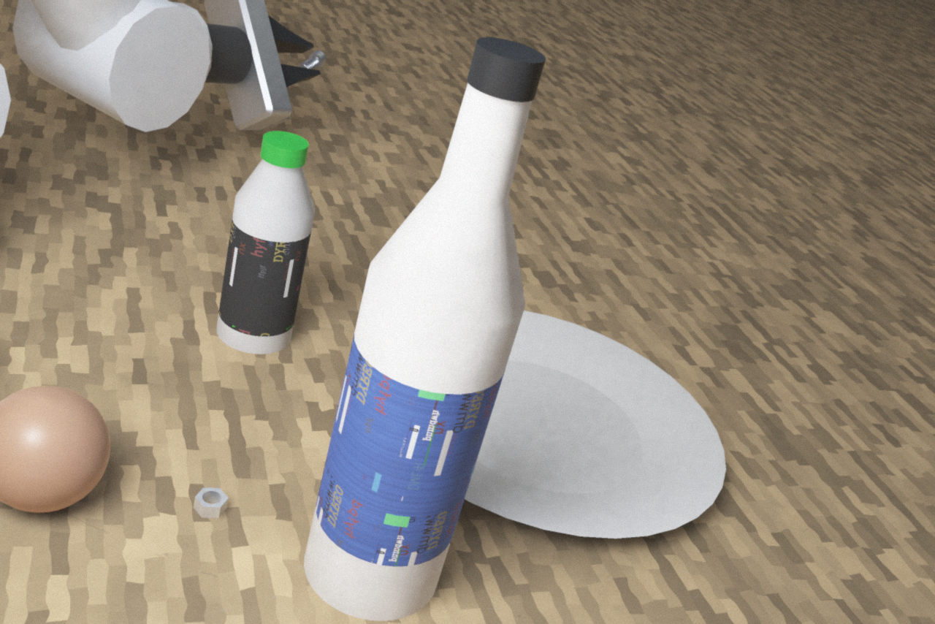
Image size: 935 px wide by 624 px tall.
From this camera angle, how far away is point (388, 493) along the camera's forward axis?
0.495m

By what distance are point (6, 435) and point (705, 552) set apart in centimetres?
42.1

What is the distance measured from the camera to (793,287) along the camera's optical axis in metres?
1.064

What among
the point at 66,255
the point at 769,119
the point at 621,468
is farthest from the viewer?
the point at 769,119

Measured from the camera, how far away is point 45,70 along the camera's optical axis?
82.3cm

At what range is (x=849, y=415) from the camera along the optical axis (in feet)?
2.811

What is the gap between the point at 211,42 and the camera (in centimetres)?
87.3

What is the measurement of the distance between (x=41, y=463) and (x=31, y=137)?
51.7 centimetres

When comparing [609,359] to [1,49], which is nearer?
[609,359]

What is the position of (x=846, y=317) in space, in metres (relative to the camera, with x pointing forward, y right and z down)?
(1.031, 0.386, 0.006)

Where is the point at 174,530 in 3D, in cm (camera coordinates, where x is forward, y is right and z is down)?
(55.8, -16.1, 12.0)

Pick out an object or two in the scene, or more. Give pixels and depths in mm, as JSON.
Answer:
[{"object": "bottle", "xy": [426, 360], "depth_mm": 456}]

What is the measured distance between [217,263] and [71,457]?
32.1cm

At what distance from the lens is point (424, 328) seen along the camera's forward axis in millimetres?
449

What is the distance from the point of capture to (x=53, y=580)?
509 millimetres

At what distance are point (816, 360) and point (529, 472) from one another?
0.383 m

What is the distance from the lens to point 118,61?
776 mm

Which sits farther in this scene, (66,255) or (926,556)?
(66,255)
